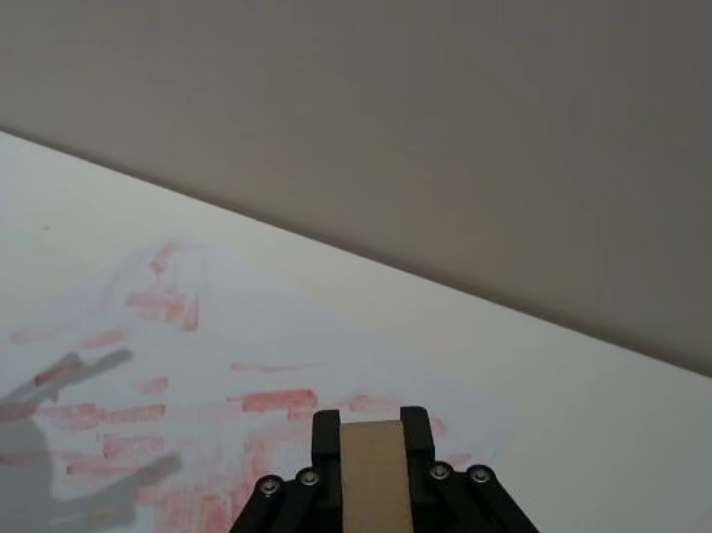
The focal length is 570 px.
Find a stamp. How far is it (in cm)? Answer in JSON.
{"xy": [374, 480], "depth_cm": 14.6}
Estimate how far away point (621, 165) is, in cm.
29.4
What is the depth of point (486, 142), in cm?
32.7
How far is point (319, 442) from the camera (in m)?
0.155
